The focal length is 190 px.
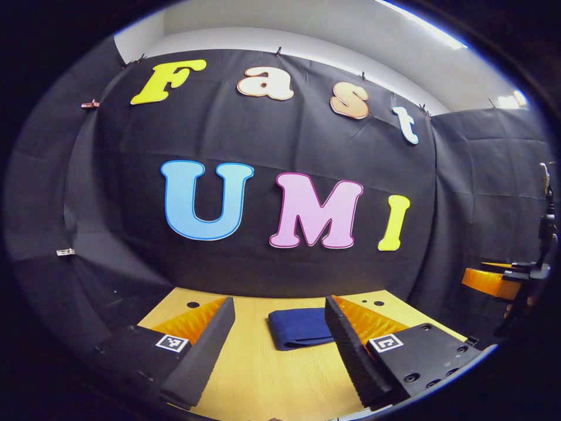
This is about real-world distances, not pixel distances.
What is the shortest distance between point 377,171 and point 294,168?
40.2 cm

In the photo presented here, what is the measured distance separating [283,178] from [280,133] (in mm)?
213

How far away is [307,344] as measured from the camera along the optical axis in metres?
0.477

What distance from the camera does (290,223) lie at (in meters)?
0.726

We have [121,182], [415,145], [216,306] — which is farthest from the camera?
[415,145]

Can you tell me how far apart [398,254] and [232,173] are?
2.994ft

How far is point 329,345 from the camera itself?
1.597ft

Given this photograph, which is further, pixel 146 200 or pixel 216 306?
pixel 146 200

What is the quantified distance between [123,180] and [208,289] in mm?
695

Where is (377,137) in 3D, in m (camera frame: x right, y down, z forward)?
(0.483, -0.417, 0.775)

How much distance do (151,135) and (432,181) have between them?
4.786 ft

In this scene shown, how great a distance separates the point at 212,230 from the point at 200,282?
1.030 feet

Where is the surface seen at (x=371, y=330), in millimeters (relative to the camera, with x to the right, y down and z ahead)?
(56, 83, 82)

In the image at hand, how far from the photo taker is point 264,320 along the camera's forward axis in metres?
0.647

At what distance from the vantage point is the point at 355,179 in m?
0.764

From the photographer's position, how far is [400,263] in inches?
32.59

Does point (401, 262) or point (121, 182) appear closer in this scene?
point (121, 182)

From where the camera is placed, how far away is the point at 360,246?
2.586 ft

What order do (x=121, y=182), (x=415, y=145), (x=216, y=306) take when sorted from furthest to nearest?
(x=415, y=145) → (x=121, y=182) → (x=216, y=306)

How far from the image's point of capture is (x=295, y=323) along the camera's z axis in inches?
22.56

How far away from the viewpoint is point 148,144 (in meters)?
0.588

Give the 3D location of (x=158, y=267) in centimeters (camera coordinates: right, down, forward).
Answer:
(-56.7, 29.6, 69.4)

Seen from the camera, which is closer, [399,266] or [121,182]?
[121,182]
